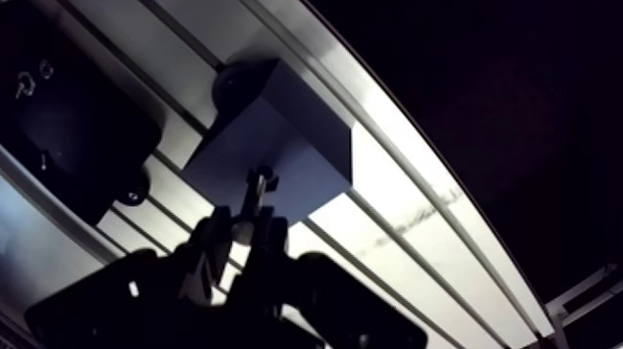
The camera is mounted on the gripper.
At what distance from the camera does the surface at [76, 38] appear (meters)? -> The depth is 0.238 m.
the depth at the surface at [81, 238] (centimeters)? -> 36.3 cm, roughly.
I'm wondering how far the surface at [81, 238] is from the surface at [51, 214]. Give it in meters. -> Around 0.047 m.
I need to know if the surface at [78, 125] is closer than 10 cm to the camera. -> no
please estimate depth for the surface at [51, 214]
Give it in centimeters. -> Around 34.5 cm.
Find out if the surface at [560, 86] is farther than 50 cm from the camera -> yes
